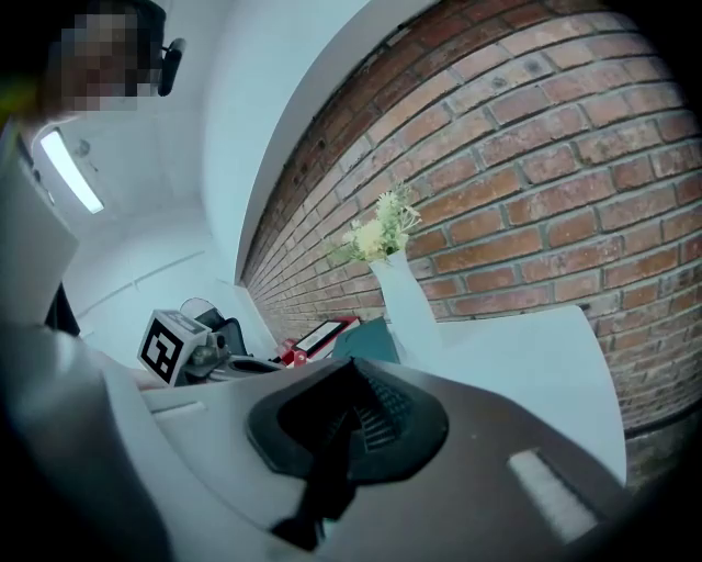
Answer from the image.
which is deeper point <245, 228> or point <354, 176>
Point <245, 228>.
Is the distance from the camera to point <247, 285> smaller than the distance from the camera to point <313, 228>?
No.
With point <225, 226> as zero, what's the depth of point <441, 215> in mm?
-845 millimetres.
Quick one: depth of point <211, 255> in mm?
2161 millimetres.
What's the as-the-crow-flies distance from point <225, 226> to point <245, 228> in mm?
568 millimetres.
